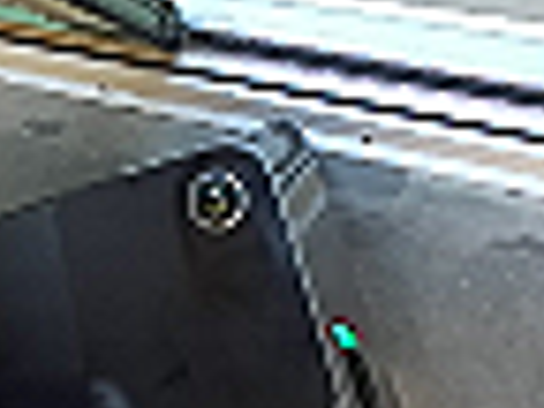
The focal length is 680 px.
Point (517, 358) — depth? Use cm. about 82.0 cm
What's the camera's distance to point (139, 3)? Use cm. about 78.0 cm
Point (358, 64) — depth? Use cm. about 86.9 cm
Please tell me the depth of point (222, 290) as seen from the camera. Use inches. about 24.7 in
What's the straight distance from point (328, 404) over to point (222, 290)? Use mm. about 135 mm
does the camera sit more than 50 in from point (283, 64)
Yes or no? no
